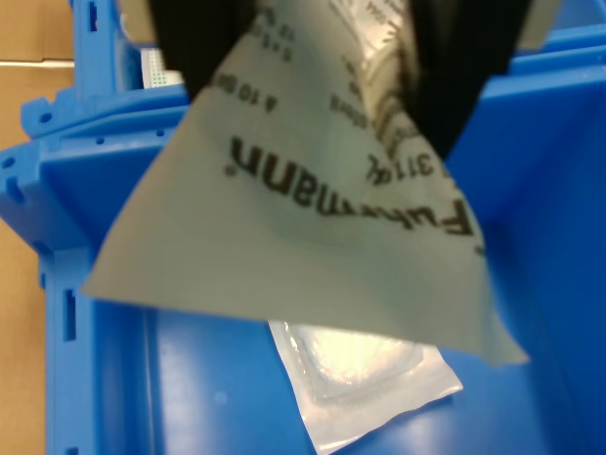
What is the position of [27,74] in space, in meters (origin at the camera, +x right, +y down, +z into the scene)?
(-0.160, -0.089, 0.355)

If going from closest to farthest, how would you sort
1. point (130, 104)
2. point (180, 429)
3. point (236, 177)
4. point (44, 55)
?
point (236, 177)
point (130, 104)
point (180, 429)
point (44, 55)

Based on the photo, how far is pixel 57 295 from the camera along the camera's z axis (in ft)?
0.789

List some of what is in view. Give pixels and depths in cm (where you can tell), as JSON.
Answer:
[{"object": "plain white packet", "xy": [367, 385], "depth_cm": 27.1}, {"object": "cotton packet", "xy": [303, 217]}]

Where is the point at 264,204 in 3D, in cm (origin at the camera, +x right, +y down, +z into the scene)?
(-0.6, -0.3, 8.6)

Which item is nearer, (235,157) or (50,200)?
(235,157)

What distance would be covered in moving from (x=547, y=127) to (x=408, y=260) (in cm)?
18.0

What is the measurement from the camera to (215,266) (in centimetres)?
8.3

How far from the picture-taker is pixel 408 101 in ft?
0.345

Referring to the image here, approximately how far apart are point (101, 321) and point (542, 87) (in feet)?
0.627

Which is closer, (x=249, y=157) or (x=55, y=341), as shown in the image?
(x=249, y=157)

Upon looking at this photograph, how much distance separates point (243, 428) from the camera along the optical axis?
0.913 ft

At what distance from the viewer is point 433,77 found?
0.099 metres

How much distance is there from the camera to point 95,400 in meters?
0.222

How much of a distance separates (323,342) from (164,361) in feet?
0.255

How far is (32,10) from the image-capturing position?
37.6cm

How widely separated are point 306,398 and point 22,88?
9.35 inches

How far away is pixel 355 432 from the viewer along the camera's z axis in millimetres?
273
